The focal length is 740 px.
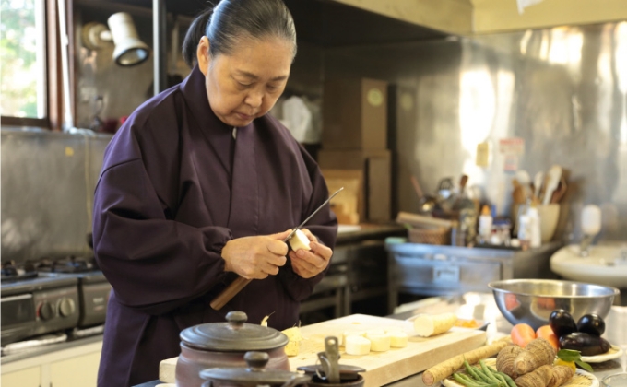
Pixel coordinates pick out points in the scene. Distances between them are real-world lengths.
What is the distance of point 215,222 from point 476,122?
10.1ft

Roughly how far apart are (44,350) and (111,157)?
1244mm

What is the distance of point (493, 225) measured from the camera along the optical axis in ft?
13.4

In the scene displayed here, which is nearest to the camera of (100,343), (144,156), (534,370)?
(534,370)

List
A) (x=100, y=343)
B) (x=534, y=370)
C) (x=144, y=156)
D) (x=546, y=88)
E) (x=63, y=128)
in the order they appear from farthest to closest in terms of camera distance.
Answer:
(x=546, y=88), (x=63, y=128), (x=100, y=343), (x=144, y=156), (x=534, y=370)

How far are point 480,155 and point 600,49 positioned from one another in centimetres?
91

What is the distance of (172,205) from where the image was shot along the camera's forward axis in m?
1.74

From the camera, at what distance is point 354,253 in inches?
160

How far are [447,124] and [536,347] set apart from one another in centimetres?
326

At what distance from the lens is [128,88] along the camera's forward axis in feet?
11.8

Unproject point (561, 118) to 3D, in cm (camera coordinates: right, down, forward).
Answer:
(142, -43, 423)

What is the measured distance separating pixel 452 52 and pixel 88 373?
295 cm

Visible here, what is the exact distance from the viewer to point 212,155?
6.00 feet

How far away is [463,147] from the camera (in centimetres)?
459

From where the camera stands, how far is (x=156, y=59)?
3.21 meters

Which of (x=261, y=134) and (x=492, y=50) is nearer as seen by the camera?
(x=261, y=134)

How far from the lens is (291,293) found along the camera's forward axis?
75.5 inches

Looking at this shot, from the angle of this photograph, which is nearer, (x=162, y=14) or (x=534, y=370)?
(x=534, y=370)

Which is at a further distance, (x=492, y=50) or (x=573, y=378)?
(x=492, y=50)

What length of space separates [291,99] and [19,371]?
2.50 m

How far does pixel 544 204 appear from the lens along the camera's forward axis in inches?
163

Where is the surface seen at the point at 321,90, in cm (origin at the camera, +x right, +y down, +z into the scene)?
(5, -68, 489)

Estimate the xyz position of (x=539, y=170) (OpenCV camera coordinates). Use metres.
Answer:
(1.32, -0.13, 4.30)
